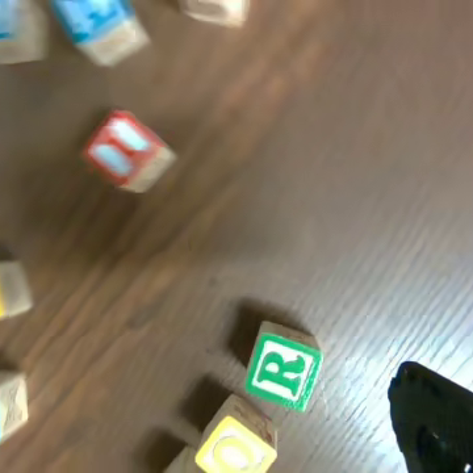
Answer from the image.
State whether the gripper appears to the left or right of the red-faced cube seen at (129,153) in the photo.
Right
Pretend the robot grabs the red-faced cube seen at (129,153) and brings it to the yellow-faced cube seen at (237,448). Does the gripper carry it left or right in the frame?
Right
To get the red-faced cube seen at (129,153) to the yellow-faced cube seen at (237,448), which way does it have to go in the frame: down or up?
Down
